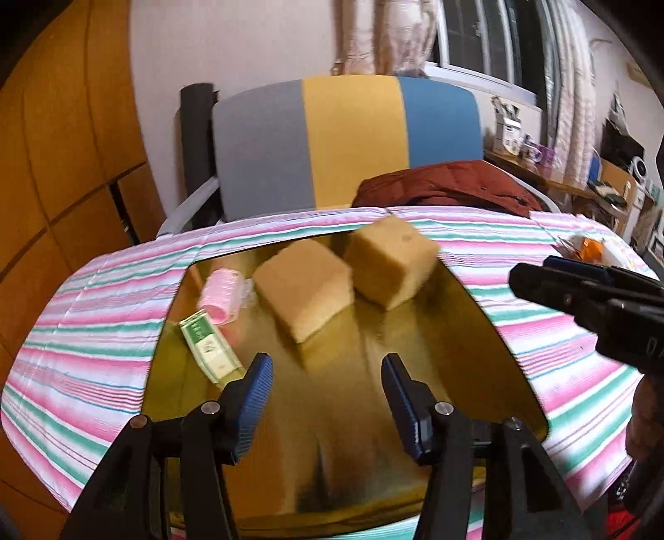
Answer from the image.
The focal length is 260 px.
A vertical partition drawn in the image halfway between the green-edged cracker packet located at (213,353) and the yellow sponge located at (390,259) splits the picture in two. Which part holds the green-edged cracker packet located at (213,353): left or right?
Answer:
Left.
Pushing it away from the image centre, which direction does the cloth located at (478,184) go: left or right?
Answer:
Right.
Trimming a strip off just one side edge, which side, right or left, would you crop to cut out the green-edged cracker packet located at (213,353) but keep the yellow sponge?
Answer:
Left.
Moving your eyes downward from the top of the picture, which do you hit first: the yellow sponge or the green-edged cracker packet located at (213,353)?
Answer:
The yellow sponge.
